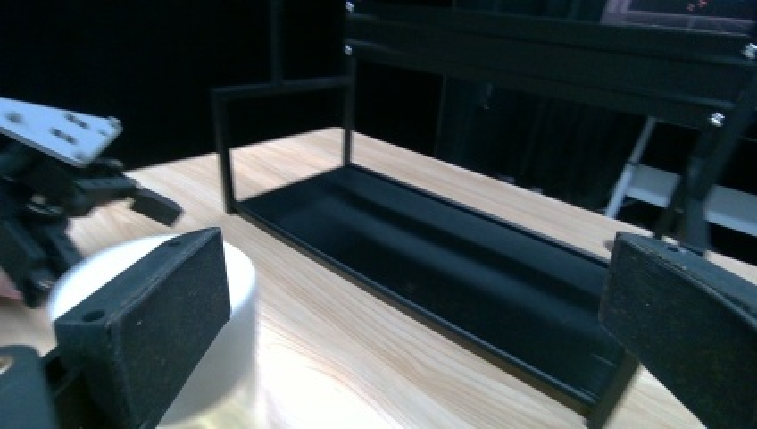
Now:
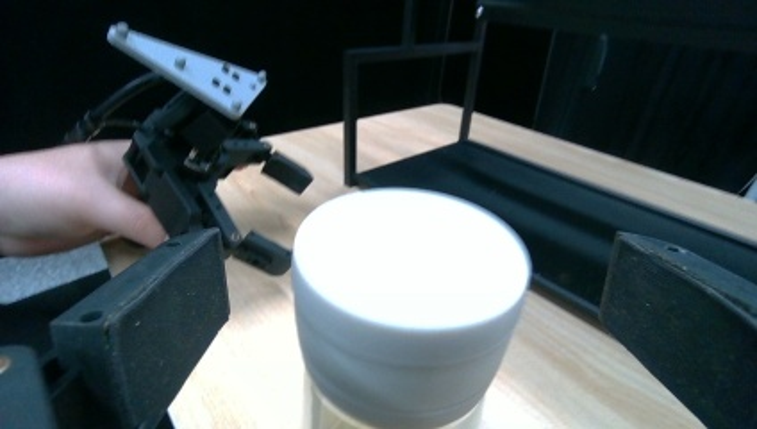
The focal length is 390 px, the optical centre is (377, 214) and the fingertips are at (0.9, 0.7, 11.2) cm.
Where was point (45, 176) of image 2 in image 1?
out of view
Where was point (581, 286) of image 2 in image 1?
[422, 293]
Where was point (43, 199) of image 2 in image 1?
out of view
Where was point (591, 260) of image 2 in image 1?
[439, 271]
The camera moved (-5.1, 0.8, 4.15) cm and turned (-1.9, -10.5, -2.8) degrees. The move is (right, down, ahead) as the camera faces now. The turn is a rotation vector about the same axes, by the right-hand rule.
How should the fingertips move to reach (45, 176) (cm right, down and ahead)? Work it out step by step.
Same point in image 1: out of view, so can't triangulate
Depth ≈ 23.1 cm
Right of the camera ≈ -19.9 cm
Down from the camera ≈ -2.3 cm
Offset = (right, down, depth) - fingertips = (-19.9, -2.3, 23.1) - (0.9, 0.7, 11.2) = (-20.8, -3.0, 11.9) cm
If I closed now, would that point be between the fingertips? no
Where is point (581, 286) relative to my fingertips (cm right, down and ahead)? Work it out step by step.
Same point in image 1: (422, 293)
Lens distortion: small
With the camera's turn undone = (422, 293) rotated by (1.9, 10.5, 2.8) degrees = (492, 286)
Shift in x = 492 - 581 = -89 px
Pixels from centre = 492 - 377 = 115 px
Depth = (focal length × move right - pixels from centre × move ahead) / shift = (390 × (-5.1) - 115 × 4.15) / (-89) = (-1989 - 477.25) / (-89) = -2466.25 / (-89) = 27.7 cm
Right of the camera = (x - centre x) × depth / focal length = (581 - 377) × 27.7 / 390 = 14.5 cm
Down from the camera = (y - centre y) × depth / focal length = (286 - 214) × 27.7 / 390 = 5.1 cm
Offset = (right, down, depth) - fingertips = (14.5, 5.1, 27.7) - (0.9, 0.7, 11.2) = (13.6, 4.4, 16.5) cm
If I closed now, would that point be between the fingertips? no
